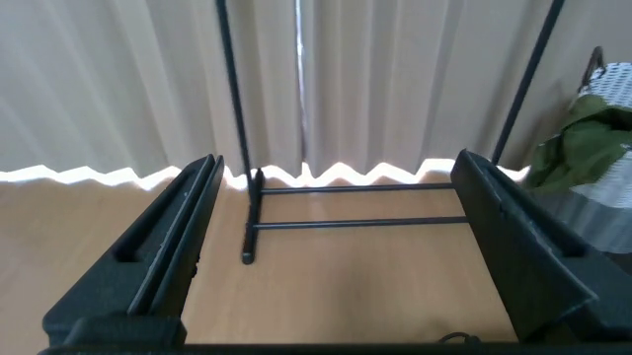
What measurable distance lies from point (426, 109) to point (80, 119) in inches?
45.87

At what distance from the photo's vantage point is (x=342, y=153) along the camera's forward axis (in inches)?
47.44

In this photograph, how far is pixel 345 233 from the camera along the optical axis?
1.032m

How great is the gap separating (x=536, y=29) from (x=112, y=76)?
49.83 inches

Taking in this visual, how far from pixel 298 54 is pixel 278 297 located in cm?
68.6

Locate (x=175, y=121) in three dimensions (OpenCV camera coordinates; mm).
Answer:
(-467, -187, 1119)

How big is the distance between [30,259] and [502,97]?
1588mm

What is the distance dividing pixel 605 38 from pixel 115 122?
1525mm

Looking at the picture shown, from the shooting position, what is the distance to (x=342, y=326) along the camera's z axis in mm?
804

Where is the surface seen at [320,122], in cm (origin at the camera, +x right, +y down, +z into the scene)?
(3.1, -18.0, 109.2)

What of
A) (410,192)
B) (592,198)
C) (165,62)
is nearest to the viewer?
(592,198)

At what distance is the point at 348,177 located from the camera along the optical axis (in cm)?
122.9

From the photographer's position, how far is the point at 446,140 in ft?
3.864

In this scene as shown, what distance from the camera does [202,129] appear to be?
1.158 m

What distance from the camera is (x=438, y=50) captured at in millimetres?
914

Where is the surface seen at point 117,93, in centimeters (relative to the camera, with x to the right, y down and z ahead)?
(-62.9, -26.9, 105.2)

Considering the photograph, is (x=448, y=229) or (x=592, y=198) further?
(x=448, y=229)

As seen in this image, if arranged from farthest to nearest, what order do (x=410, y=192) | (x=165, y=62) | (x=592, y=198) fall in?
(x=410, y=192) > (x=165, y=62) > (x=592, y=198)

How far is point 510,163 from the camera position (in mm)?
1184

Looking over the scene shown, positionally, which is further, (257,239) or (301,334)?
(257,239)

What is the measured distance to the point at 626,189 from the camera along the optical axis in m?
0.621

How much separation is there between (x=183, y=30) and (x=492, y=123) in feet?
3.386
